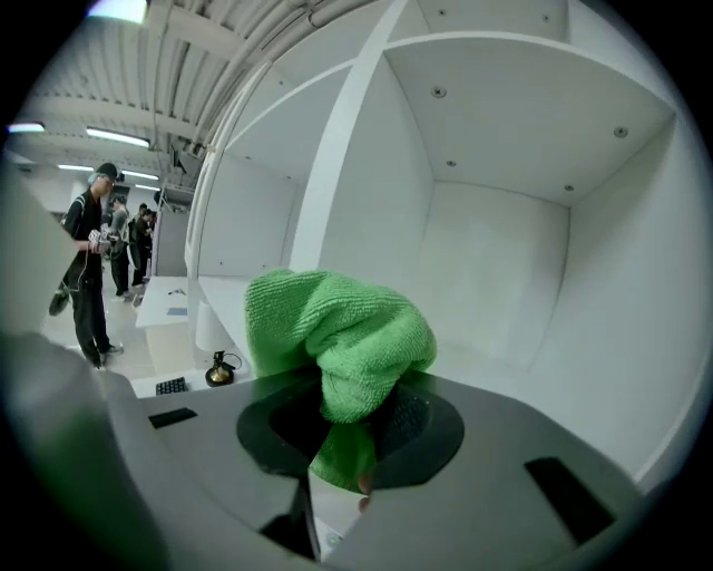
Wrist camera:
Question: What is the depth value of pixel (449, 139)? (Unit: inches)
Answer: 7 inches

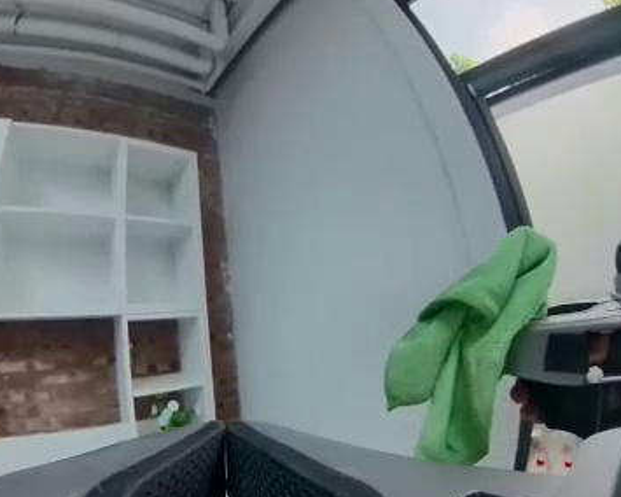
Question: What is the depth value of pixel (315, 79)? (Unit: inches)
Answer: 43 inches

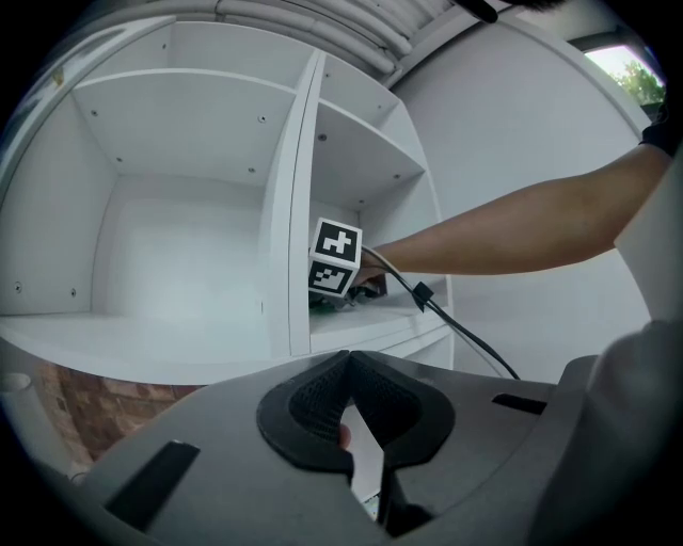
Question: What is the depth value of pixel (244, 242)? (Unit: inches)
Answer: 12 inches

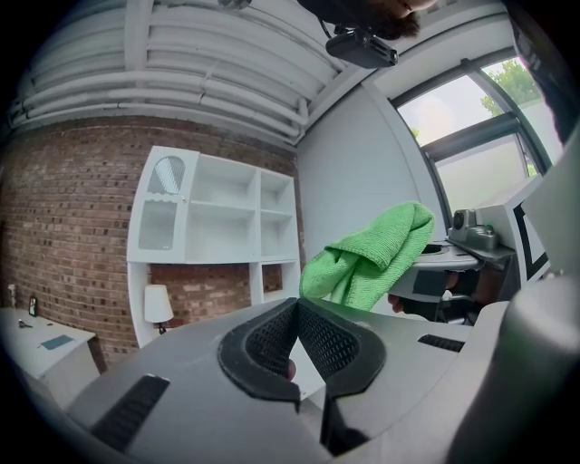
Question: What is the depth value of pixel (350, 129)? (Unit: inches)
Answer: 40 inches

